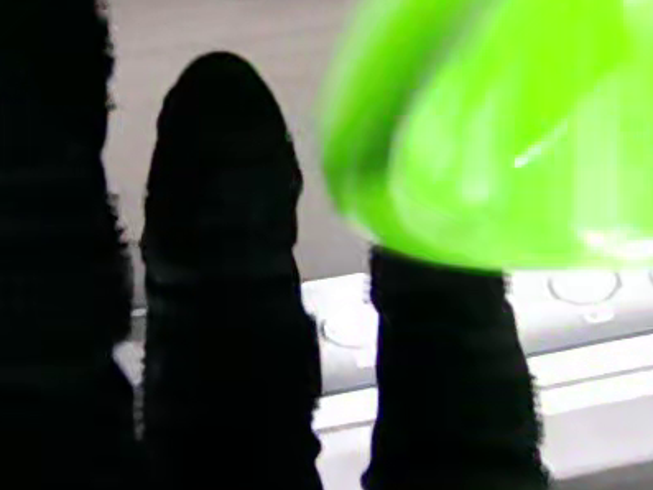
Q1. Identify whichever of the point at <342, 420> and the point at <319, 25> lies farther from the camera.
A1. the point at <342, 420>

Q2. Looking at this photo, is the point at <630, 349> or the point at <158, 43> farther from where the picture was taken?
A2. the point at <630, 349>

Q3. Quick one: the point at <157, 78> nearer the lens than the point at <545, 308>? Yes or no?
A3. yes

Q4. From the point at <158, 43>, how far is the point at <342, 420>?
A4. approx. 24.9 cm

